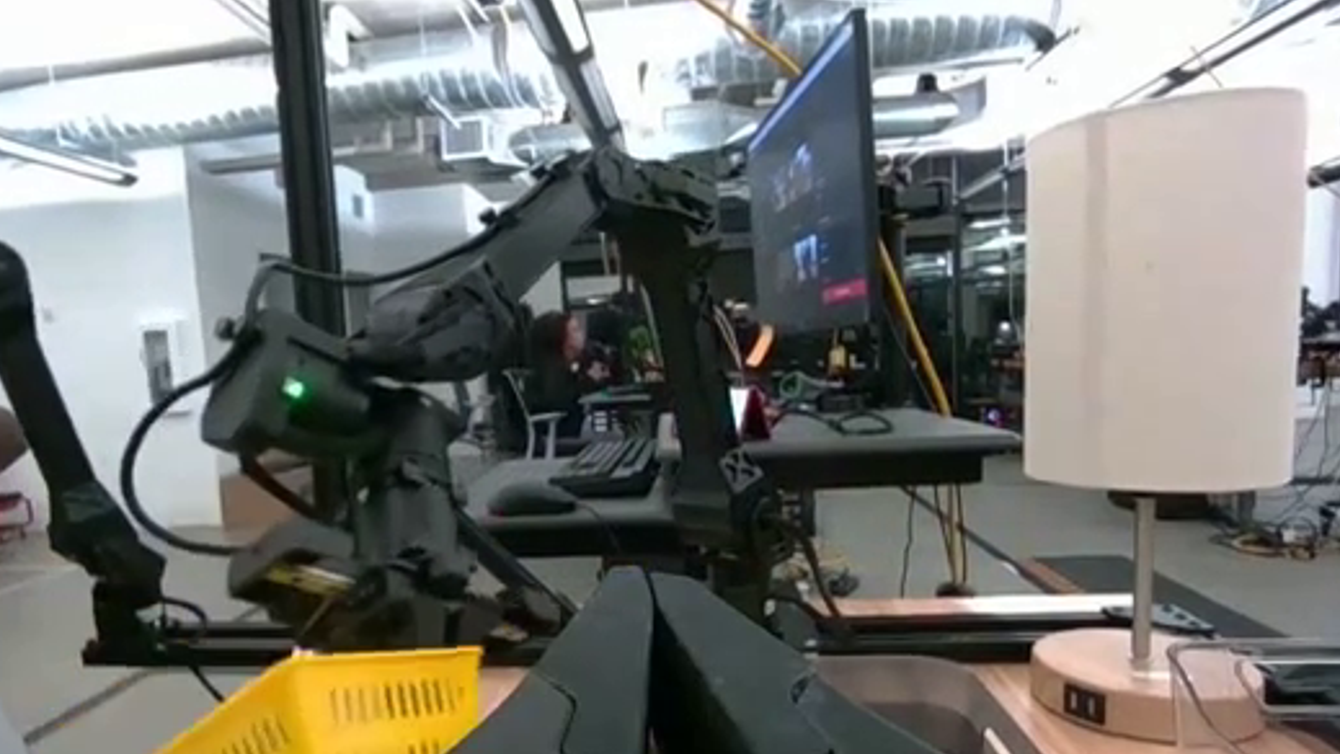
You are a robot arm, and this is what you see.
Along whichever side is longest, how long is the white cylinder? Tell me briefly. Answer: Estimated 23.8 cm.
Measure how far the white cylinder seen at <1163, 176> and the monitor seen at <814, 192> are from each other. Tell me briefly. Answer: Looks like 71.4 cm.
